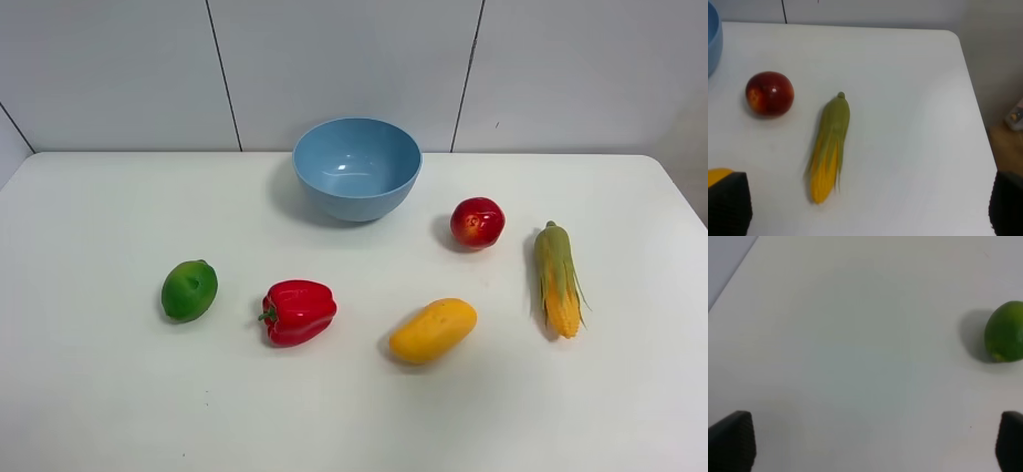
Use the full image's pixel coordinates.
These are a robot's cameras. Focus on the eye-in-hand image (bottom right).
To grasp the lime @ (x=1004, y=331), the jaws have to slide right.
